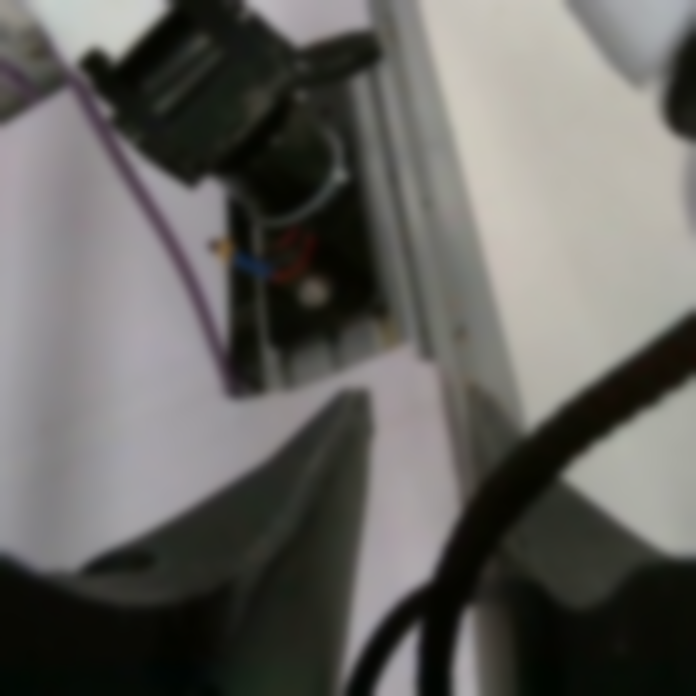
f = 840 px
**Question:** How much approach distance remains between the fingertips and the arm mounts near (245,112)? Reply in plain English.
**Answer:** The axial distance from the jaws to the arm mounts near (245,112) is 23.4 cm.

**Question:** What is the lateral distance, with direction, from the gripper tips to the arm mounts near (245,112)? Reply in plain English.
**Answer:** I need to move sideways to line up with the arm mounts near (245,112), and the move is 9.0 cm left.

